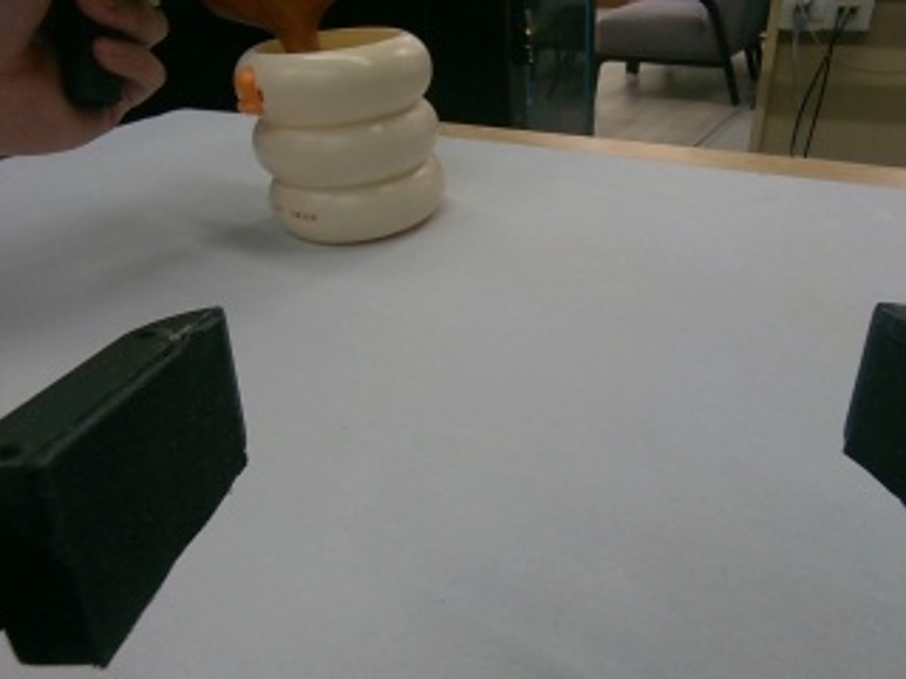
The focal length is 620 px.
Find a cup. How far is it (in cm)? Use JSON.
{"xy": [346, 134], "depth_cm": 31.0}
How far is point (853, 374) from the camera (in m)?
0.22
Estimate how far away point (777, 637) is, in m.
0.14
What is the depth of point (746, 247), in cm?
31.2
